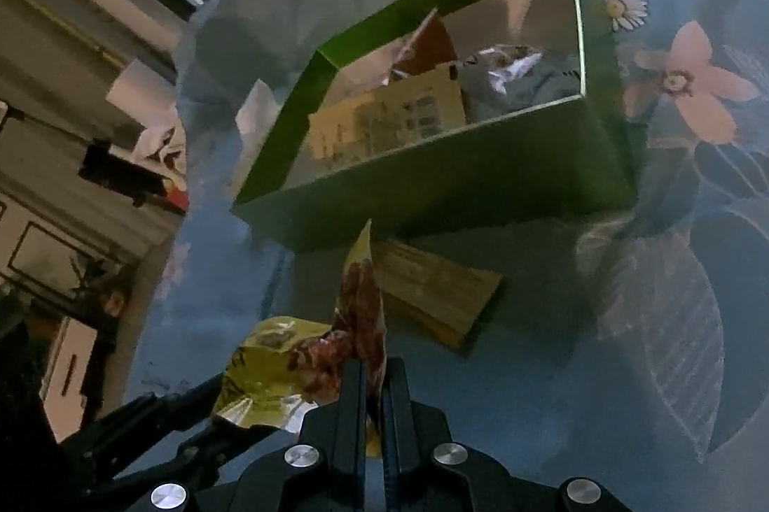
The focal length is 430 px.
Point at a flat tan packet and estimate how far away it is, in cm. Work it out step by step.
Pixel: (435, 292)
Opposite edges: (417, 326), (439, 255)
Apparent size = sqrt((439 - 417)**2 + (326 - 255)**2) = 74 px
Physical size ~ 4.0 cm
Distance = focal length * physical size / apparent size = 430 * 4.0 / 74 = 23.2 cm
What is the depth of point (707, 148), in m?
0.15
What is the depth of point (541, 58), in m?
0.21
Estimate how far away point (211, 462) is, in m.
0.16
